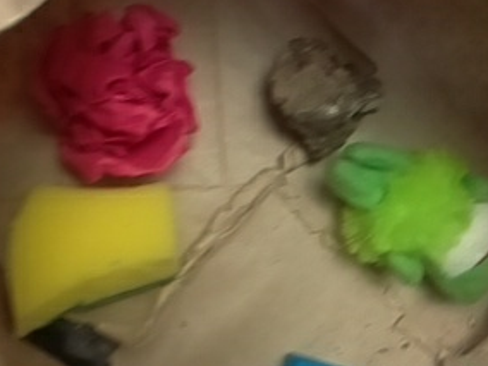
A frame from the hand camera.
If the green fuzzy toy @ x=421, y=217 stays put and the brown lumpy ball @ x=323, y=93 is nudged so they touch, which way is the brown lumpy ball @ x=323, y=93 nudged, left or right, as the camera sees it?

right

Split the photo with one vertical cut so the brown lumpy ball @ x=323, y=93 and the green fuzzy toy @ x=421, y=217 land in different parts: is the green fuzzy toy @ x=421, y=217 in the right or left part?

right

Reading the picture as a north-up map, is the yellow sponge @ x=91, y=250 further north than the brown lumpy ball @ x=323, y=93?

no

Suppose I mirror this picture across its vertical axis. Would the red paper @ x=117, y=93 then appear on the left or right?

right

